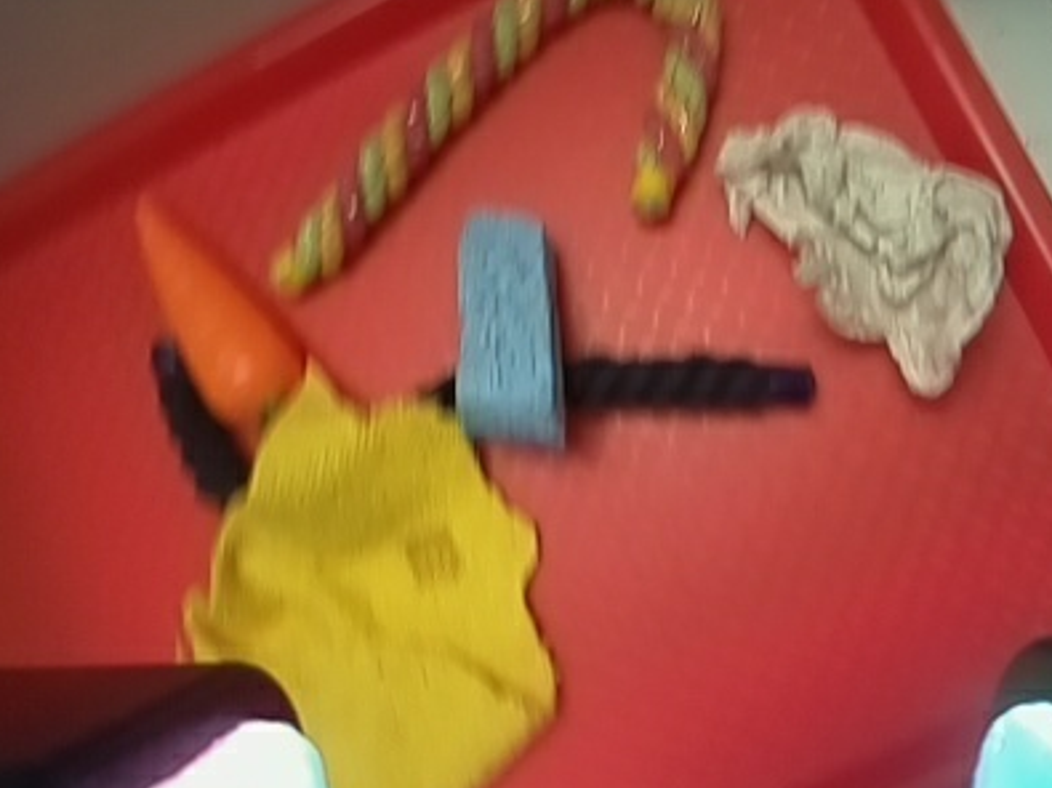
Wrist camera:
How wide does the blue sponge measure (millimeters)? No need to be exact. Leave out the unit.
27
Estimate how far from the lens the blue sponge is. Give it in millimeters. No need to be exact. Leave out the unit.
241
